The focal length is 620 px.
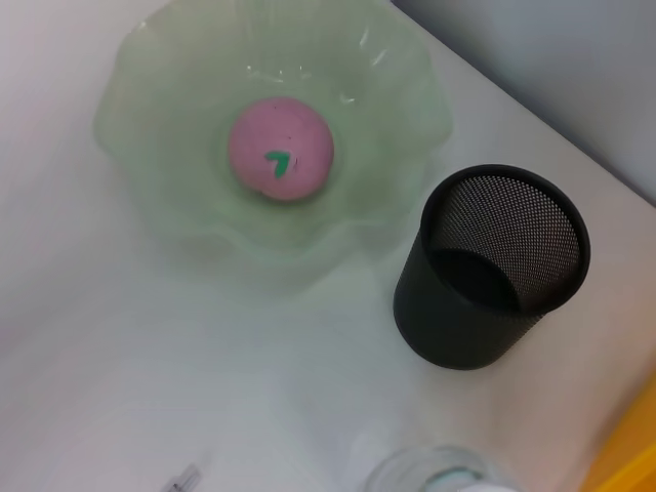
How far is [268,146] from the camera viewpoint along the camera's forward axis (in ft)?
1.236

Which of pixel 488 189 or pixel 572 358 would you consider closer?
pixel 488 189

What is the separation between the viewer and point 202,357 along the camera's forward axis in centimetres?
37.1

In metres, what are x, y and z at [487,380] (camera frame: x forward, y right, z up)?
(0.377, 0.092, -0.081)

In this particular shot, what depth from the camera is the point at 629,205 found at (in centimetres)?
44.1

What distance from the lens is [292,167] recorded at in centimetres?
38.0

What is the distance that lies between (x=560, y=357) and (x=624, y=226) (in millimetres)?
112

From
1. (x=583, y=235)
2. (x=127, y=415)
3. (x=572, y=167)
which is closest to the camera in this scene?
(x=583, y=235)

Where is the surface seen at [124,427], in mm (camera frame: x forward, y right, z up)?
(350, -118, -101)

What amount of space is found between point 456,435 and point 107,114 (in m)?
0.281

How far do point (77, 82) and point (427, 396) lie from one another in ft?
1.082

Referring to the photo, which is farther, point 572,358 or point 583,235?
point 572,358

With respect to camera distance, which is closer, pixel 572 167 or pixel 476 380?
pixel 476 380

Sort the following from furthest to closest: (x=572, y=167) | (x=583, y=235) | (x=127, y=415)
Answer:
(x=572, y=167)
(x=127, y=415)
(x=583, y=235)

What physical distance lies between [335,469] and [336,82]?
269mm

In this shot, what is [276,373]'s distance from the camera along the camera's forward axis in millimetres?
370

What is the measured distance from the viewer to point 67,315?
37.7cm

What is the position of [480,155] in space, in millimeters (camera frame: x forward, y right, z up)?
(450, 105, 67)

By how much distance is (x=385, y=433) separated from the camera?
359 mm

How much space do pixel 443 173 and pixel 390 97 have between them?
0.214ft

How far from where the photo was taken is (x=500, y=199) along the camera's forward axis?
1.116 ft

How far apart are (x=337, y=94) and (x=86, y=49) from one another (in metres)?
0.191

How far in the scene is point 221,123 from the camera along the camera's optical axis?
440mm
